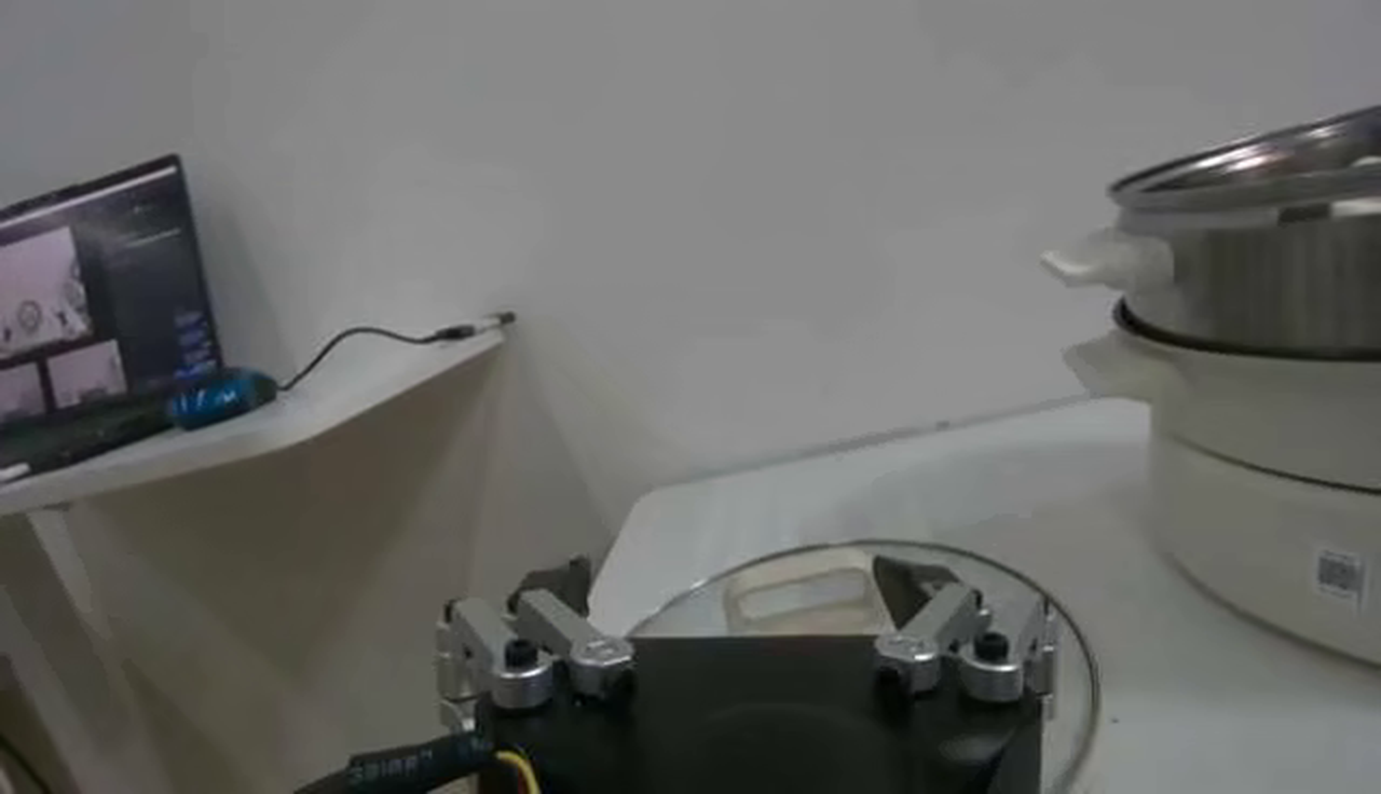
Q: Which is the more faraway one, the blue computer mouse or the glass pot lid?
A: blue computer mouse
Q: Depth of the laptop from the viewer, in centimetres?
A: 76.7
